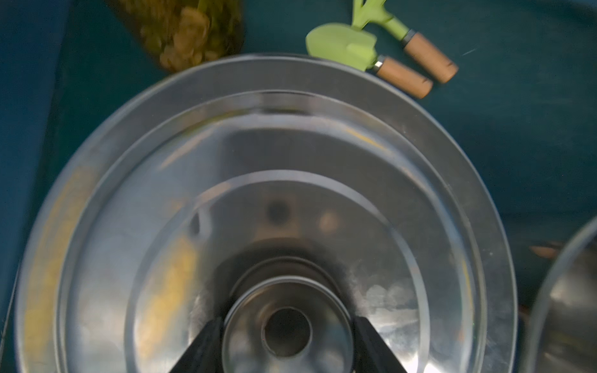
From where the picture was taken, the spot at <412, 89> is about 0.325 m away.
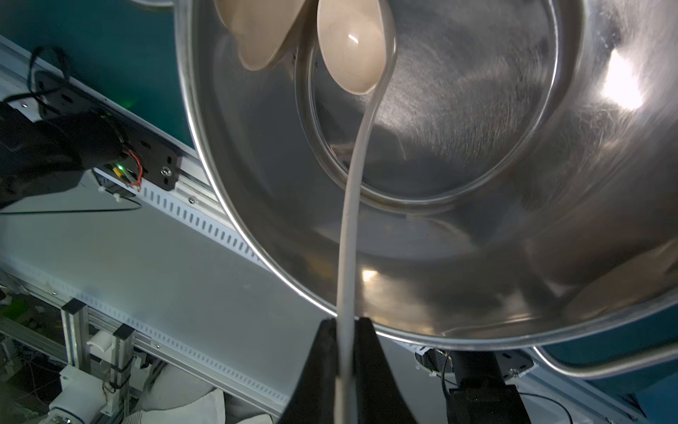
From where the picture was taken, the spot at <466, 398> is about 0.287 m away.
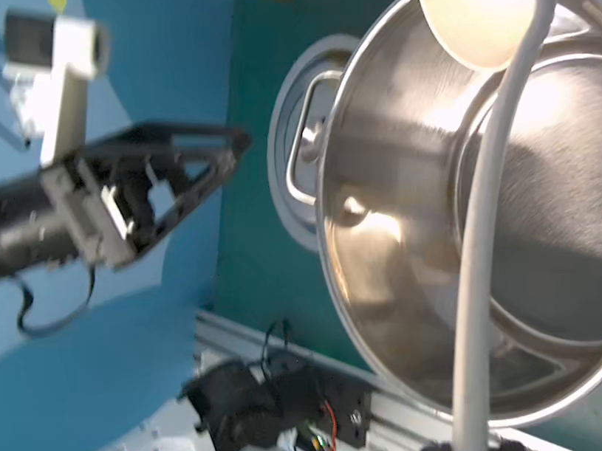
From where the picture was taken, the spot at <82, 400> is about 0.866 m away.
